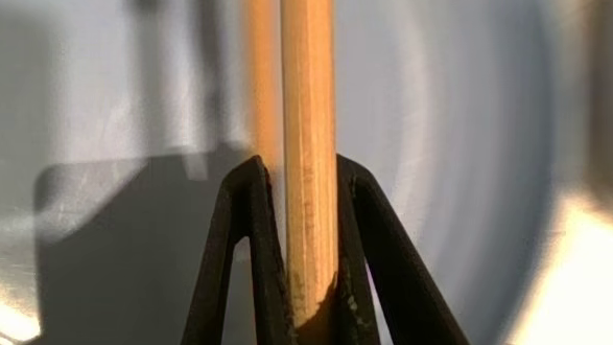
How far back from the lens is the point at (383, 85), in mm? 188 mm
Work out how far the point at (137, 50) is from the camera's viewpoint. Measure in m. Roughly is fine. 0.17 m
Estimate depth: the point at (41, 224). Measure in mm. 162 mm
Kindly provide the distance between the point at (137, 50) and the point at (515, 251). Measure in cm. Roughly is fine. 11 cm
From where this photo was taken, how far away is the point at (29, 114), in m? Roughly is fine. 0.16 m
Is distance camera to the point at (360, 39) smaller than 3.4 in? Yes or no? No
